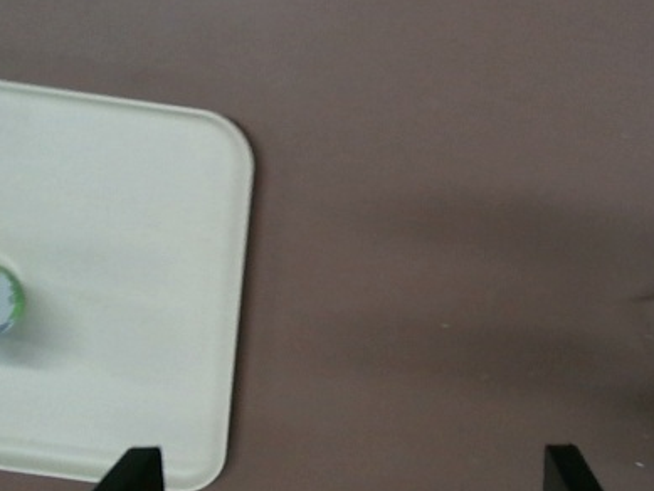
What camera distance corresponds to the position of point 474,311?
423 millimetres

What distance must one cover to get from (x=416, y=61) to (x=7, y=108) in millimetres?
254

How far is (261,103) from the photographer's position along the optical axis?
1.324 feet

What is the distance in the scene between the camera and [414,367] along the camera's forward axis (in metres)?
0.437

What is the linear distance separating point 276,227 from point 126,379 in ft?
0.492

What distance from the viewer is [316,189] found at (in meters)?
0.414

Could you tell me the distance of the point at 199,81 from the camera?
1.327 feet

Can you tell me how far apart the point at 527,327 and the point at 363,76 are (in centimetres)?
19.5

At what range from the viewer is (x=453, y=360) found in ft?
1.422

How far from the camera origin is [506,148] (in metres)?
0.394

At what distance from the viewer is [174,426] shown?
46.4 cm

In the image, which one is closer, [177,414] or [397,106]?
[397,106]

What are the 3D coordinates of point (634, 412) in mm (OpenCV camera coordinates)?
(212, 116, 429)

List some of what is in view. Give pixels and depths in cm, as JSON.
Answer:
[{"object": "tray", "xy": [106, 212], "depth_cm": 43.1}]

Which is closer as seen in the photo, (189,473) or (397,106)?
(397,106)

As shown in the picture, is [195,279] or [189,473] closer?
[195,279]

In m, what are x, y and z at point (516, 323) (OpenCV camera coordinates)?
(0.126, 0.052, 0.422)

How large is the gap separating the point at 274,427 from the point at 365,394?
2.70 inches
